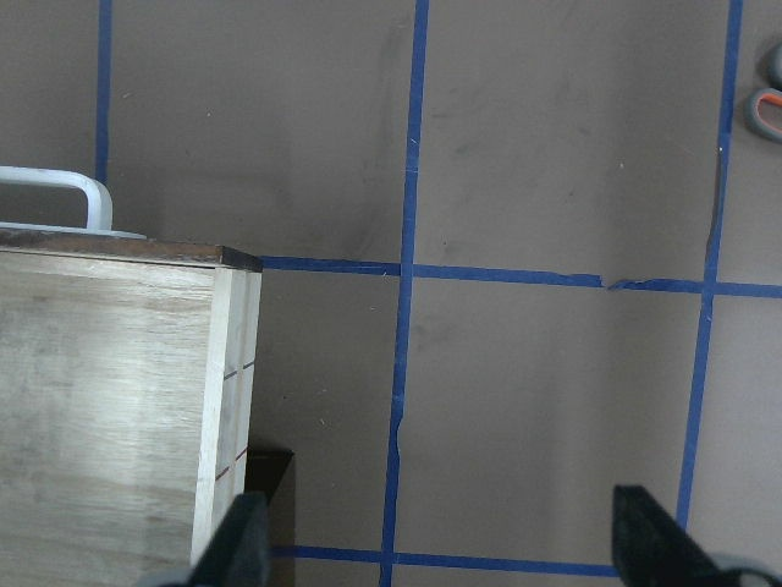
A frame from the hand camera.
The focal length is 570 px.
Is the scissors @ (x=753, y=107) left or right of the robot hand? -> Right
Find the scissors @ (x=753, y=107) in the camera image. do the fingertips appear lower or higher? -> Lower
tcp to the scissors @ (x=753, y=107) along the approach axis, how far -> Approximately 0.283 meters
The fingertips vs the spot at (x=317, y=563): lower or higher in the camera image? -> Higher
